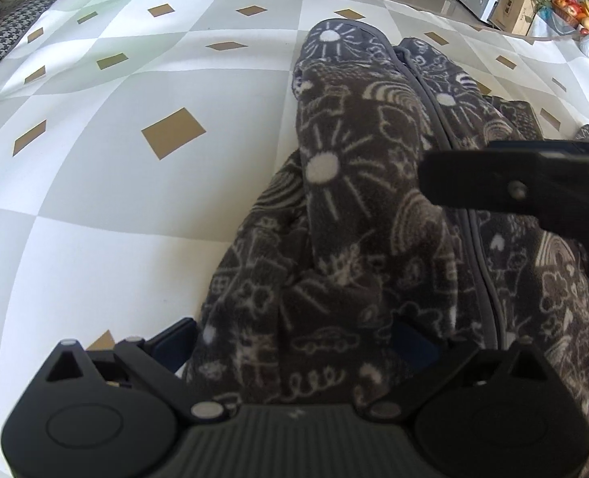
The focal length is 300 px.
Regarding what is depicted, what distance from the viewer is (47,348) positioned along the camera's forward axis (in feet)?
0.386

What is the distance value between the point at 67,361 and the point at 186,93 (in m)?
0.227

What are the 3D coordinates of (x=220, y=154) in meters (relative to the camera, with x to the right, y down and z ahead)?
(-0.050, -0.057, 0.193)

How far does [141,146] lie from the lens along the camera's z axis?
0.192 meters

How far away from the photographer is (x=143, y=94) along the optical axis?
0.221 m

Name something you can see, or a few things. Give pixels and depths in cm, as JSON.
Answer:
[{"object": "fuzzy fleece jacket", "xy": [370, 231], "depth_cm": 12.2}, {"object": "smooth matt sheet", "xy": [127, 198], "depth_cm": 17.0}]

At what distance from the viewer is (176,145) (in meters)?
0.196

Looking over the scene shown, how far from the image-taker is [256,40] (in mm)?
320

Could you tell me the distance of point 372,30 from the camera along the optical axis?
197 millimetres

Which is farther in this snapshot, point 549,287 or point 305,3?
point 305,3

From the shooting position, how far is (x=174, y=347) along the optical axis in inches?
4.20

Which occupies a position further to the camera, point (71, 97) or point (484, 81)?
point (484, 81)

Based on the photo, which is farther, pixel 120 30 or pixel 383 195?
pixel 120 30

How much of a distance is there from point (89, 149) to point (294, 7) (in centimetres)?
43.1

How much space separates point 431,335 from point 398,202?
56 mm

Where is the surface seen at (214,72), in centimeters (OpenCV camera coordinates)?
(-7.4, -15.6, 24.3)

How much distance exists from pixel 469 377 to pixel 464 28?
0.733 metres

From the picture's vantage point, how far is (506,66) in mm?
393
